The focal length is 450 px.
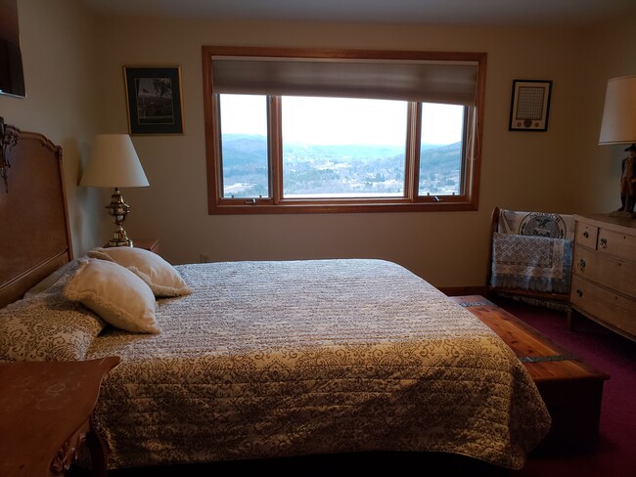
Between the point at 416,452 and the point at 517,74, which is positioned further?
the point at 517,74

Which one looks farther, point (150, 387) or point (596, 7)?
point (596, 7)

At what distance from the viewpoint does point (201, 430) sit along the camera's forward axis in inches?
59.5

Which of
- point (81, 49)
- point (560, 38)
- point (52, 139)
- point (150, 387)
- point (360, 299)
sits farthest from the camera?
point (560, 38)

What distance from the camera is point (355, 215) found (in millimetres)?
3910

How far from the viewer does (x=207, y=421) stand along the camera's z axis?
1508mm

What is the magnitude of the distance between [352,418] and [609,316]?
212 cm

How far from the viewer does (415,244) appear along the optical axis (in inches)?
158

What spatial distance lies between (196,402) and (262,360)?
253 mm

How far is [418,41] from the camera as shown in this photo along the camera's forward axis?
3.66m

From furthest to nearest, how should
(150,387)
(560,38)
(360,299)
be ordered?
(560,38)
(360,299)
(150,387)

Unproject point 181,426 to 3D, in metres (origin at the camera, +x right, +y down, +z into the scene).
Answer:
(-0.46, 0.63, 1.50)

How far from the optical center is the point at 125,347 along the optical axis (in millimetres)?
1605

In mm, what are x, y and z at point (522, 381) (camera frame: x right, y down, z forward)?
(752, 526, 1655)

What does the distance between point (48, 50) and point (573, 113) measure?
13.1 feet

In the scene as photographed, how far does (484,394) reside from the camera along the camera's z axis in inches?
63.5

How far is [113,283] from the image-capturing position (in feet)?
5.71

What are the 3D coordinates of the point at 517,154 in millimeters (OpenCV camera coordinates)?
(1742, -732, 3945)

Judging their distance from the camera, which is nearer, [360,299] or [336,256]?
[360,299]

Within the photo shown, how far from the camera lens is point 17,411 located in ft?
3.30

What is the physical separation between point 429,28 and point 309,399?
321cm

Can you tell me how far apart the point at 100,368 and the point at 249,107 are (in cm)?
289

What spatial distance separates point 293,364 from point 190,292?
2.95ft
